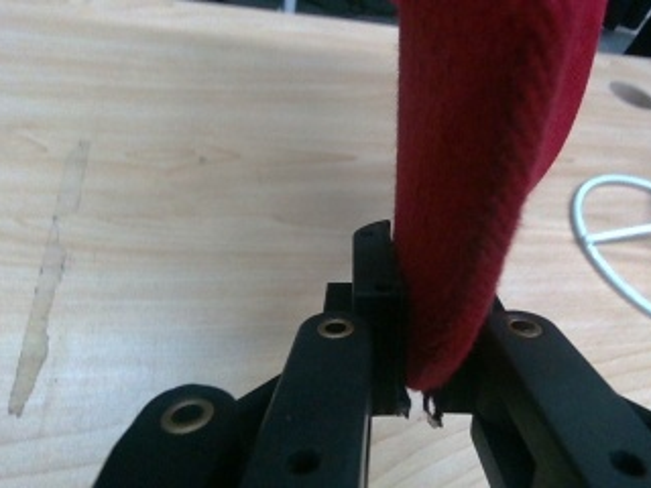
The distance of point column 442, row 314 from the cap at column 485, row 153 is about 3 cm.
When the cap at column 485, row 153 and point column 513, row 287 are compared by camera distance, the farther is point column 513, row 287.
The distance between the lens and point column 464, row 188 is 6 cm.
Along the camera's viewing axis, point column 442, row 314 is 7 cm out.
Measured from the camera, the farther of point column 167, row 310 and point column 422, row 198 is point column 167, row 310.
